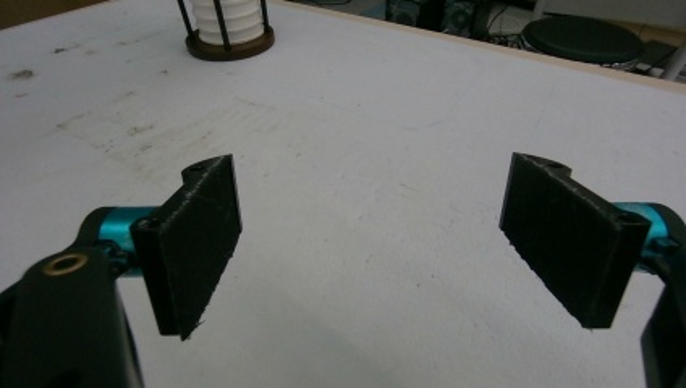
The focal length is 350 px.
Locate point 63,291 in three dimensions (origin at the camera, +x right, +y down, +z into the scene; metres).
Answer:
(-0.044, 0.016, 0.055)

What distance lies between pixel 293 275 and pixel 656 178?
0.867 feet

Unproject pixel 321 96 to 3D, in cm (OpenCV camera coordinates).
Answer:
(-2.1, -9.5, 34.2)

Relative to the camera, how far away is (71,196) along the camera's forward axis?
247 mm

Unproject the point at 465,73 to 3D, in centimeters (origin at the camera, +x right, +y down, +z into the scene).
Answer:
(12.9, -12.6, 36.9)

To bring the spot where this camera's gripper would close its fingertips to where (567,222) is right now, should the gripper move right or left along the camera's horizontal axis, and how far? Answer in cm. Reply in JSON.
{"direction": "right", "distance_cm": 4.4}

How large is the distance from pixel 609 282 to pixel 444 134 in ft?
0.756

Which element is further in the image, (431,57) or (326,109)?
(431,57)

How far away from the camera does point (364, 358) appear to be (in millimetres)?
165

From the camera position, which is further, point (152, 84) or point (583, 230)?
point (152, 84)

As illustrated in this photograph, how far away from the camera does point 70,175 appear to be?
0.263 metres

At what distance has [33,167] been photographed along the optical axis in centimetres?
27.2

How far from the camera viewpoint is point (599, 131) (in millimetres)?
292

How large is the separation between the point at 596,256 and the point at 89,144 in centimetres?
34.6

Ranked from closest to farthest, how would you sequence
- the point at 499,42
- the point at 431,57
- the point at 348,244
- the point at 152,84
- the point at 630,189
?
the point at 348,244 → the point at 630,189 → the point at 152,84 → the point at 431,57 → the point at 499,42

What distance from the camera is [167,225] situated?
0.070 m

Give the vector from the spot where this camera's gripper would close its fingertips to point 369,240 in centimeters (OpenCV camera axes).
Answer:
(0.8, 2.2, 10.3)

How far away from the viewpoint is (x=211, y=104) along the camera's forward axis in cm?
33.4

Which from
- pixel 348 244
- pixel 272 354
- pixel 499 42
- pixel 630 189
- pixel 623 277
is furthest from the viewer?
pixel 499 42

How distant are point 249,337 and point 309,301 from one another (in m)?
0.034

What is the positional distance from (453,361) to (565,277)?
3.87 inches

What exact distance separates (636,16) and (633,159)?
5.453 feet

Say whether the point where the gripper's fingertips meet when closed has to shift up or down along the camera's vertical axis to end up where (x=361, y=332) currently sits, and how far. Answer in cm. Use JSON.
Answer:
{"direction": "down", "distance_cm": 6.2}

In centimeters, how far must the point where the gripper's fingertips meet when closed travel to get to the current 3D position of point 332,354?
9.0

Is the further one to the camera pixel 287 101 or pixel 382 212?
pixel 287 101

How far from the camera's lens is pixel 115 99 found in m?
0.346

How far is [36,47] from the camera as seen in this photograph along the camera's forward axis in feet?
1.453
